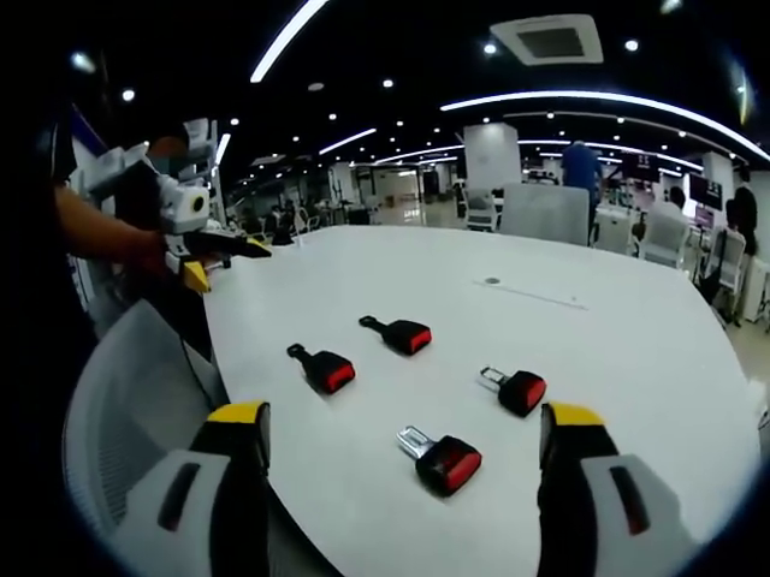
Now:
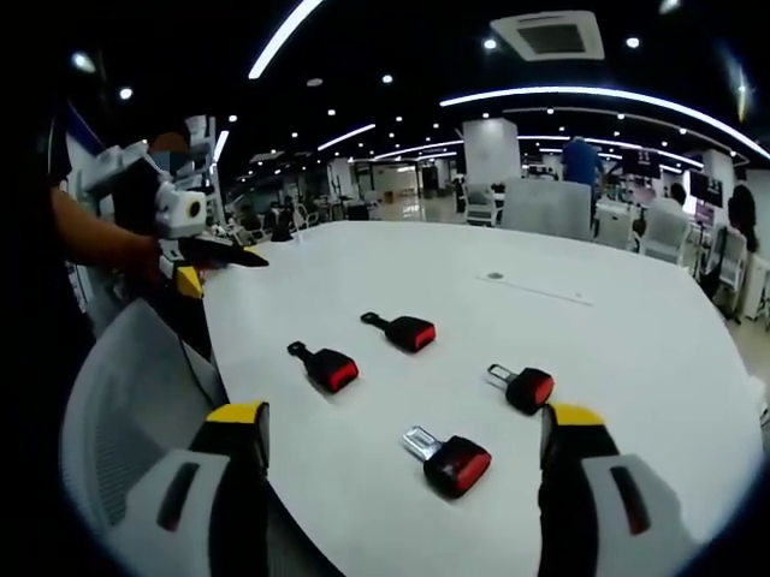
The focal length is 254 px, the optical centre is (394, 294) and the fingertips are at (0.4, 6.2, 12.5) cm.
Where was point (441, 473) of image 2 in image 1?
[432, 471]
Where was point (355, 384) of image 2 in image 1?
[352, 385]
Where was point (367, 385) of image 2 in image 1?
[363, 386]
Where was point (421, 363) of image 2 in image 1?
[417, 365]
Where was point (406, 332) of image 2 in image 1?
[402, 335]
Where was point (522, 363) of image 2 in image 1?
[515, 366]
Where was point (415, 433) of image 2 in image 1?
[409, 432]
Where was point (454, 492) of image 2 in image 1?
[445, 490]
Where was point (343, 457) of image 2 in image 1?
[339, 456]
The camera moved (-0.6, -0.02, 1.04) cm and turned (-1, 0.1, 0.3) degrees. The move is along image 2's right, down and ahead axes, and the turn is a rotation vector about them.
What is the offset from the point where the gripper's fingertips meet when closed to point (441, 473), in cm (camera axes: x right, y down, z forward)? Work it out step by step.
In image 1: (432, 471)
Lens distortion: too large to triangulate
Depth by eye ≈ 17.3 cm
Right of the camera ≈ 4.0 cm
Down from the camera ≈ 15.1 cm
From the fingertips = (right, down, depth) − fingertips = (4.0, 15.1, 17.3) − (0.4, 6.2, 12.5) = (3.6, 8.9, 4.8) cm
Between the fingers? no
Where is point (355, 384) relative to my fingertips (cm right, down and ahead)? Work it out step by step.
In image 1: (352, 385)
Lens distortion: small
Corrected for the turn = (352, 385) rotated by (1, -0.1, -0.3) degrees = (352, 380)
Disparity in y = 380 − 384 = -4 px, too small to triangulate
Depth by eye ≈ 32.3 cm
Right of the camera ≈ -5.2 cm
Down from the camera ≈ 12.1 cm
From the fingertips = (right, down, depth) − fingertips = (-5.2, 12.1, 32.3) − (0.4, 6.2, 12.5) = (-5.6, 5.9, 19.8) cm
Between the fingers? no
